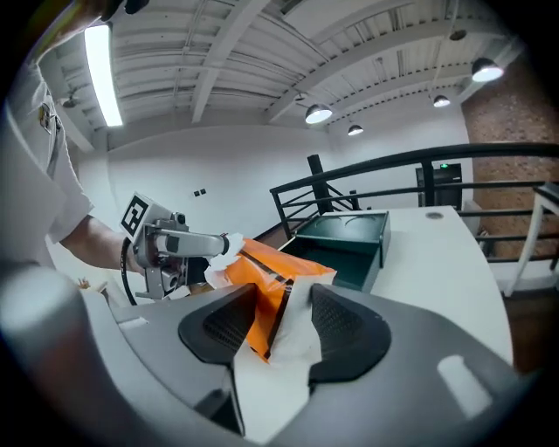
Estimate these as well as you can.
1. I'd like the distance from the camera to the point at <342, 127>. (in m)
4.07
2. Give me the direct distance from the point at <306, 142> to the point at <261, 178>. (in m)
2.10
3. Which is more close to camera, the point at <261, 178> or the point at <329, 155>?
point at <261, 178>
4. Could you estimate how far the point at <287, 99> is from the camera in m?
2.33
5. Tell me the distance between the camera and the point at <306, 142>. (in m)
3.73
